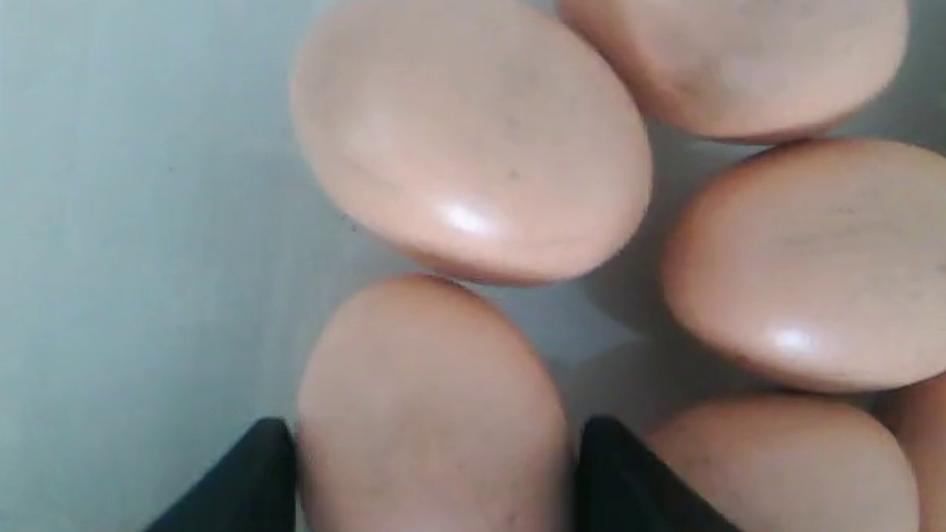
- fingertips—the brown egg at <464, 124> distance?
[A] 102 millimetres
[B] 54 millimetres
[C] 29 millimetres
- [B]
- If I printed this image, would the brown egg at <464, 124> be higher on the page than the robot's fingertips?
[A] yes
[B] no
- [A]
